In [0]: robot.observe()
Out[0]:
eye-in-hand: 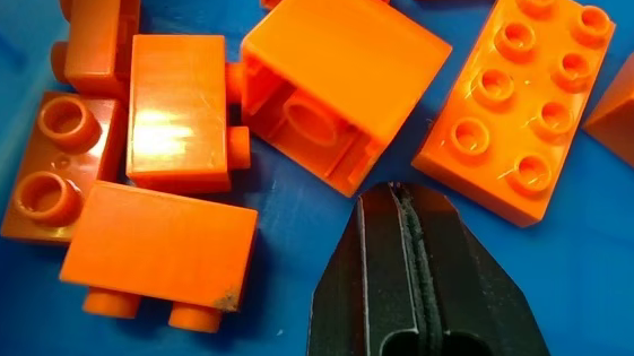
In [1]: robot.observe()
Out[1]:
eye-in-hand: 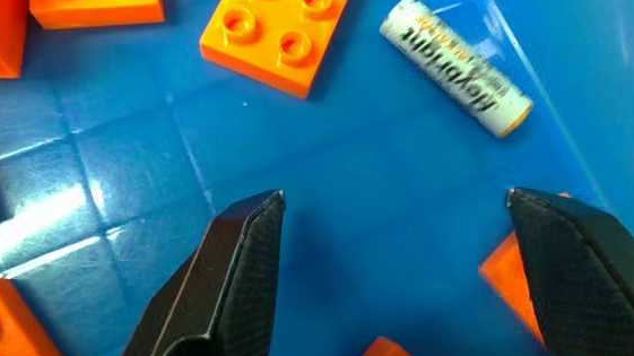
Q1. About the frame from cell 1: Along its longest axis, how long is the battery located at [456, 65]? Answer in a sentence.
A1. Measured along its longest side, the battery located at [456, 65] is about 0.05 m.

